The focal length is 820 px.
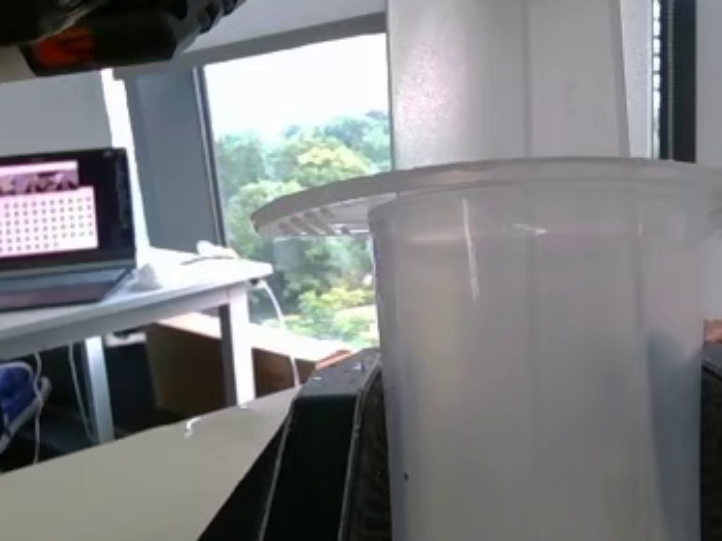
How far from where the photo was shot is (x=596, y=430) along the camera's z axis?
7.5 cm

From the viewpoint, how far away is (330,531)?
6.4 cm

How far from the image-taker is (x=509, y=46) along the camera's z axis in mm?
87

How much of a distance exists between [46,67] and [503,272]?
96 millimetres

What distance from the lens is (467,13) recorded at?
3.52 inches

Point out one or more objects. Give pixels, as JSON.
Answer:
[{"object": "large clear plastic syringe", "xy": [528, 463]}]

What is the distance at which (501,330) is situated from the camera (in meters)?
0.076

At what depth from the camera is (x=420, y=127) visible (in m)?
0.091

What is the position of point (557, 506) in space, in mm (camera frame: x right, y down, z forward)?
(19, 22, 75)

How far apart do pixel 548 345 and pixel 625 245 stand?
1.2 cm

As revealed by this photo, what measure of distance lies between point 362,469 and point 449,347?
15mm

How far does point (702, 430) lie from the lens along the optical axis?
3.18 inches

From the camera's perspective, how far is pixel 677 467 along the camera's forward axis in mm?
76

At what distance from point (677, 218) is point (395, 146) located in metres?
0.033

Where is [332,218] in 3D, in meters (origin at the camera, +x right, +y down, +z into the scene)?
(-0.003, -0.006, 0.093)
